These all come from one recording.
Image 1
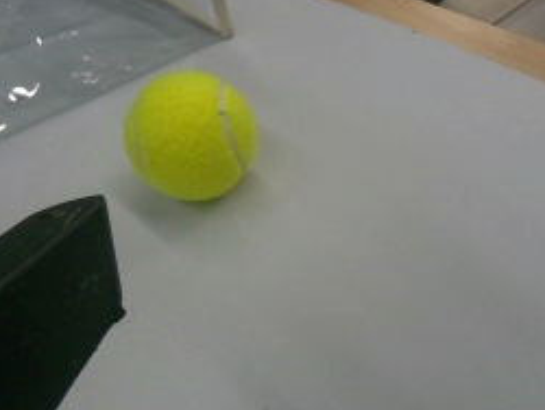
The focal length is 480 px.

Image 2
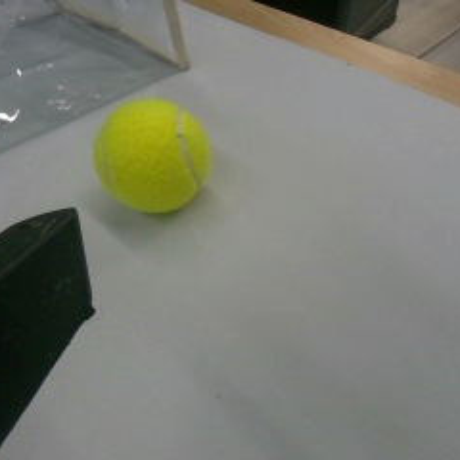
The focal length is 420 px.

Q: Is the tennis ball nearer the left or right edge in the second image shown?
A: Left
